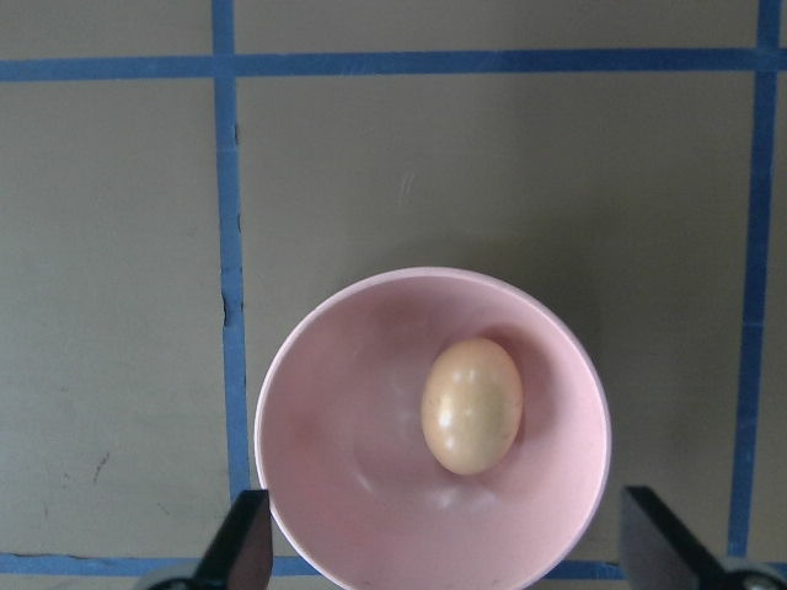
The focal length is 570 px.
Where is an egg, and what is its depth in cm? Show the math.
Location: (474, 398)
Edge pixels: (472, 338), (472, 473)
Apparent size = 473 - 338 = 135 px
Actual size ≈ 5.6 cm
Distance = focal length * actual size / apparent size = 570 * 5.6 / 135 = 23.6 cm
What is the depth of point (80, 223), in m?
0.263
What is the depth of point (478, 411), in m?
0.228
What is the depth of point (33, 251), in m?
0.265
